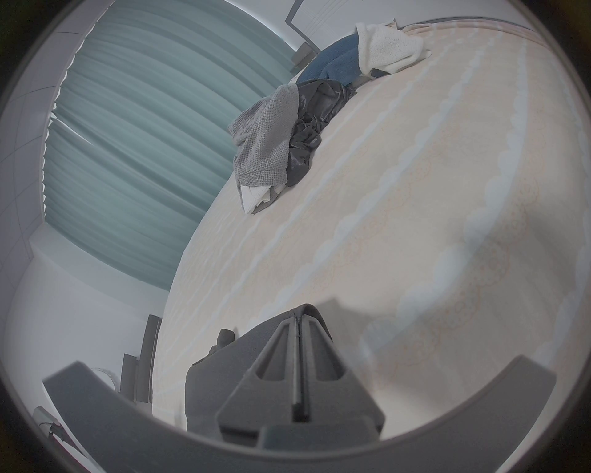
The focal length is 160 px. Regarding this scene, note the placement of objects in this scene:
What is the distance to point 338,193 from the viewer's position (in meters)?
0.156

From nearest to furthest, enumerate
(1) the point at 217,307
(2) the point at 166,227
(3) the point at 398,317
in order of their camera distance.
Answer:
(3) the point at 398,317 < (1) the point at 217,307 < (2) the point at 166,227

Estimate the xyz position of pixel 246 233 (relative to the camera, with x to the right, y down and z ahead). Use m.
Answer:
(-0.090, -0.006, 0.287)

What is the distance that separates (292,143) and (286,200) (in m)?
0.089

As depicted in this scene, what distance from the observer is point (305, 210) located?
0.602 ft

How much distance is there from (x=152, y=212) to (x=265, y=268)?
189.8 cm

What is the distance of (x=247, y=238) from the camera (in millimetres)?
272

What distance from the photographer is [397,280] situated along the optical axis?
0.083 m

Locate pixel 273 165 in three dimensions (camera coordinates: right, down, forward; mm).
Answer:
(-29, -97, 206)

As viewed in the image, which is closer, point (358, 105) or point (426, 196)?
point (426, 196)

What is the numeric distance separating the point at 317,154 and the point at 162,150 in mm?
1595

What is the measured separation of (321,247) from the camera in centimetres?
14.1

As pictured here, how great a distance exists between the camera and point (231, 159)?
129.2cm

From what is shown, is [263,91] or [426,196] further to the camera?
[263,91]

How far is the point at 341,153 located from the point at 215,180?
4.923 feet

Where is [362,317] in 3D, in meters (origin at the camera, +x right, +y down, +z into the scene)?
(0.042, 0.050, 0.089)

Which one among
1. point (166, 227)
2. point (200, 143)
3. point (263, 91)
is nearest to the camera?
point (263, 91)

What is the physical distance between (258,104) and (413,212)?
0.981 ft

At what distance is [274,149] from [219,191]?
146.1cm

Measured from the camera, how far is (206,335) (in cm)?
23.5

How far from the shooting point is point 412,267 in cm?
8.0

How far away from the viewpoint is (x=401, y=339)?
0.218ft

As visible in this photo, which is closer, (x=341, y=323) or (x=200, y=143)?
(x=341, y=323)
